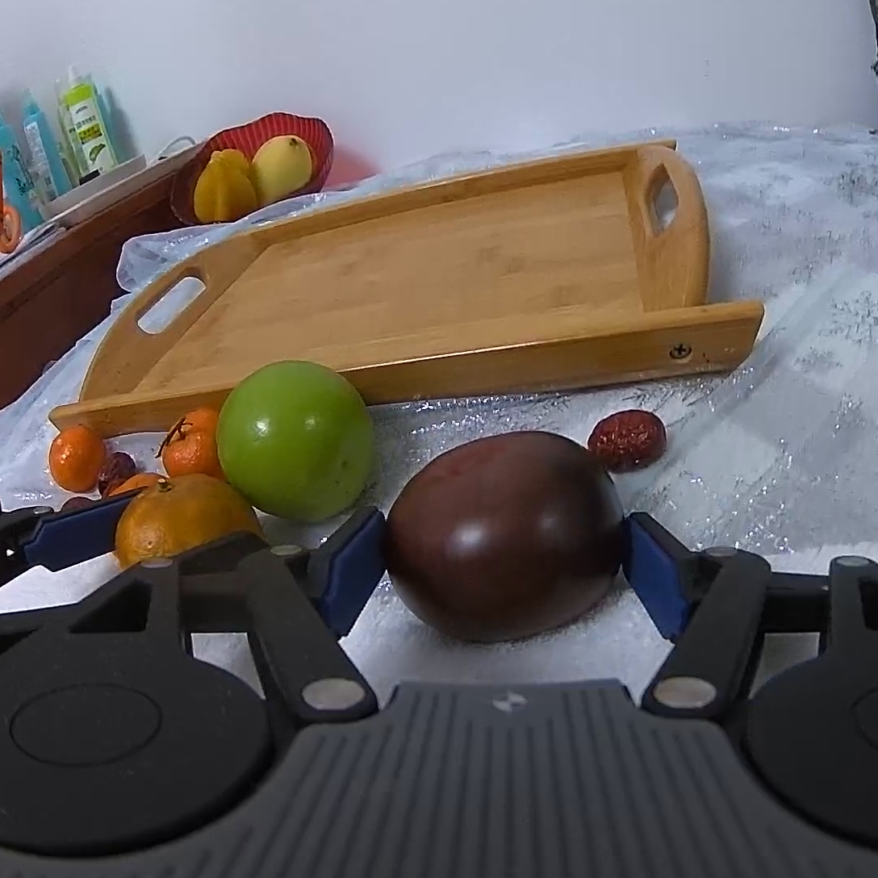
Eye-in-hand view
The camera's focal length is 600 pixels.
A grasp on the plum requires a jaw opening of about 5.4 cm.
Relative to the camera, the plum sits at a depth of 11.8 cm.
